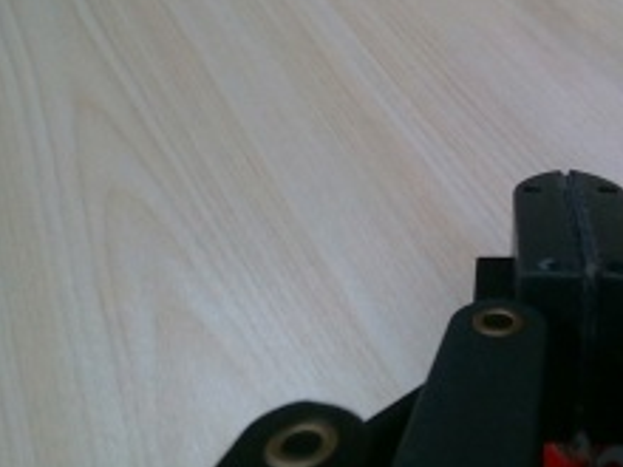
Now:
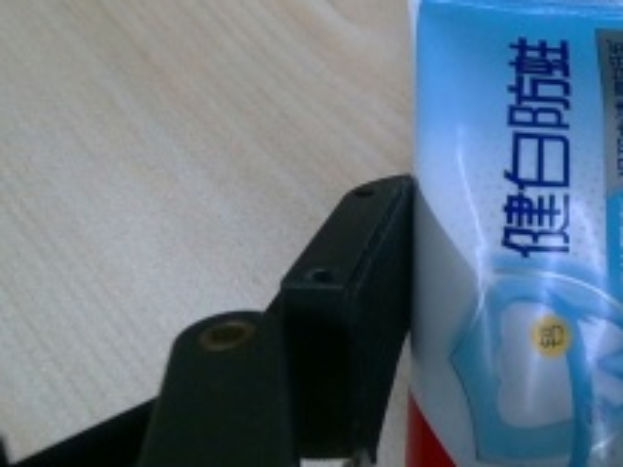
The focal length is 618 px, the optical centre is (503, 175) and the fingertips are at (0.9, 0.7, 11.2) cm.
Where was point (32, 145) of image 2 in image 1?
[470, 57]
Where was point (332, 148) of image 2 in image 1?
out of view
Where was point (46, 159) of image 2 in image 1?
[481, 66]
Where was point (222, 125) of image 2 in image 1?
[618, 46]
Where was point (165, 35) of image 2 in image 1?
out of view
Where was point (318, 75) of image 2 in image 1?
out of view
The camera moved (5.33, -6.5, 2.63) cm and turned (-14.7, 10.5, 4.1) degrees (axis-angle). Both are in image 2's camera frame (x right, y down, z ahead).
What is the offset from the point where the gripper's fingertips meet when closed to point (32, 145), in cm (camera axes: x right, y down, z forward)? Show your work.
In image 1: (470, 57)
Lens distortion: small
Without the rotation = (470, 57) rotated by (14.7, -10.5, -4.1) degrees = (329, -119)
Parallax in x = 329 - 32 = 297 px
Pixels from centre = 329 - 503 = -174 px
Depth = (focal length · move right - pixels from centre · move ahead) / parallax = (618 · 5.33 - (-174) · 2.63) / 297 = (3293.94 - (-457.62)) / 297 = 3751.56 / 297 = 12.6 cm
Right of the camera = (x - centre x) · depth / focal length = (32 - 503) · 12.6 / 618 = -9.6 cm
Down from the camera = (y - centre y) · depth / focal length = (145 - 175) · 12.6 / 618 = -0.6 cm
From the fingertips = (right, down, depth) - fingertips = (-9.6, -0.6, 12.6) - (0.9, 0.7, 11.2) = (-10.5, -1.3, 1.4) cm
Would the fingertips close on that exact spot? no
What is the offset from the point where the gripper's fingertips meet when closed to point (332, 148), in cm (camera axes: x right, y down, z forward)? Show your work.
In image 1: out of view, so can't triangulate
Depth ≈ 12.0 cm
Right of the camera = (x - centre x) · depth / focal length = (332 - 503) · 12.0 / 618 = -3.3 cm
Down from the camera = (y - centre y) · depth / focal length = (148 - 175) · 12.0 / 618 = -0.5 cm
From the fingertips = (right, down, depth) - fingertips = (-3.3, -0.5, 12.0) - (0.9, 0.7, 11.2) = (-4.2, -1.2, 0.8) cm
Would the fingertips close on that exact spot? maybe
